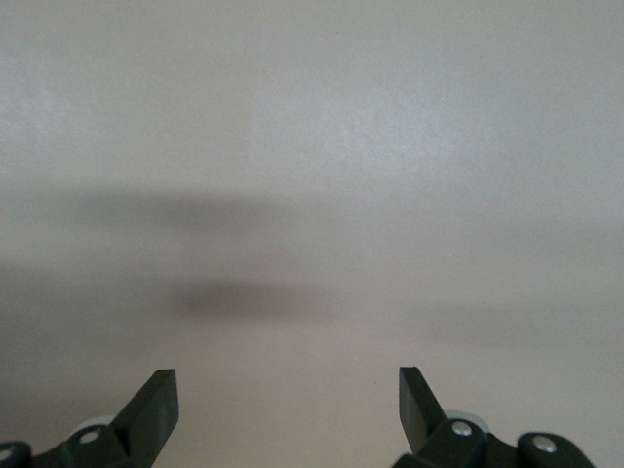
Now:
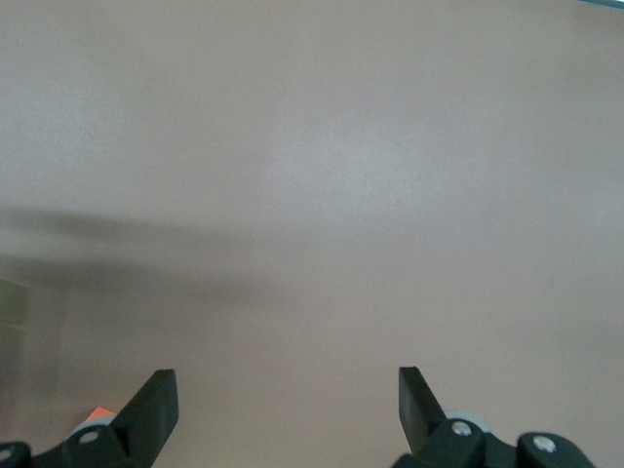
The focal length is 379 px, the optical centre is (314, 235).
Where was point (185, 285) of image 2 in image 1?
[122, 304]
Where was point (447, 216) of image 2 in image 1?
[577, 161]
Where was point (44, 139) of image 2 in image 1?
out of view
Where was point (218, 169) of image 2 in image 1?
[160, 91]
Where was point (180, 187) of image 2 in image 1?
[93, 130]
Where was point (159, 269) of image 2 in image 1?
[73, 280]
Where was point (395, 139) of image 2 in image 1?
[487, 18]
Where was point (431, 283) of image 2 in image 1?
[546, 278]
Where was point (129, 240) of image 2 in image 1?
[12, 232]
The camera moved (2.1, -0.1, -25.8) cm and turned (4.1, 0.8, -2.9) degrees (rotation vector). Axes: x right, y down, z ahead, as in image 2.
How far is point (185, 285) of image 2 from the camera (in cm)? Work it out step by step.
Same point in image 1: (122, 304)
Lens distortion: small
With the camera's turn undone = (122, 304) rotated by (-4.1, -0.8, 2.9) degrees = (108, 323)
Parallax in x = 108 - 185 = -77 px
Pixels from centre = 108 - 314 = -206 px
Depth = (focal length · move right - pixels from centre · move ahead) / parallax = (379 · 2.1 - (-206) · (-25.8)) / (-77) = (795.9 - 5314.8) / (-77) = -4518.9 / (-77) = 58.7 cm
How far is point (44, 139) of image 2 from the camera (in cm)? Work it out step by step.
Same point in image 1: out of view, so can't triangulate
Depth ≈ 54.9 cm
